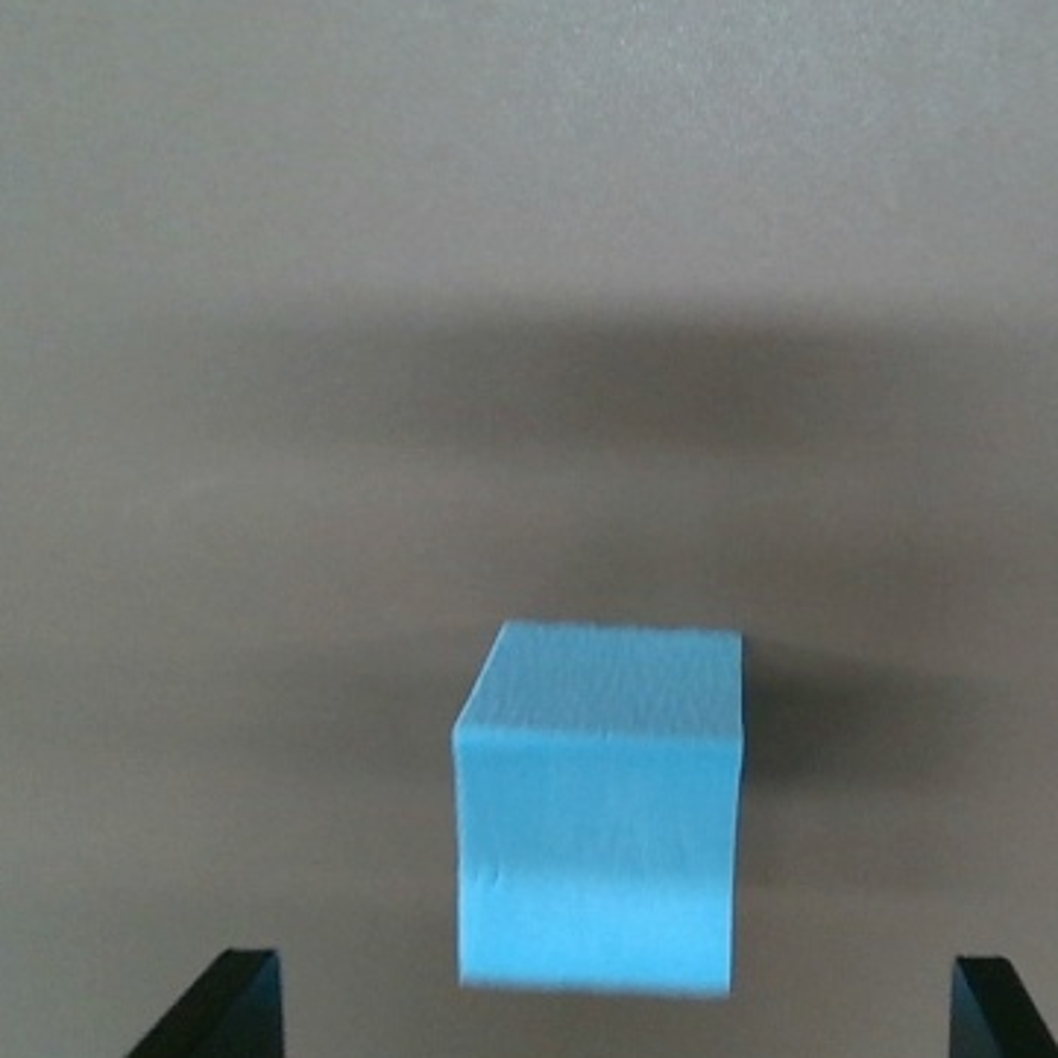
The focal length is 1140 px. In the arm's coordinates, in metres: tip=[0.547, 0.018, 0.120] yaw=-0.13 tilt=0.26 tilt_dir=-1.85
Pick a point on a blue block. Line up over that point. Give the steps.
Blue block: at (602, 810)
Spot straight below the gripper: (657, 708)
Offset right in the picture ≈ -0.012 m
Offset up in the picture ≈ -0.018 m
Picture right, in the arm's axes = (cos(yaw), sin(yaw)) = (cos(-0.13), sin(-0.13)) = (0.992, -0.130)
Picture up, in the arm's axes = (-sin(yaw), cos(yaw)) = (0.130, 0.992)
Move = offset right * picture right + offset up * picture up = -0.012 * (0.992, -0.130) + (-0.018) * (0.130, 0.992) = (-0.014, -0.016) m
New position = tip + move = (0.547, 0.018) + (-0.014, -0.016) = (0.533, 0.002) m
Length of the move = sqrt((-0.014)^2 + (-0.016)^2) = 0.021 m
Lined up before moving (within 0.02 m)? 0.021 >= 0.02, so no
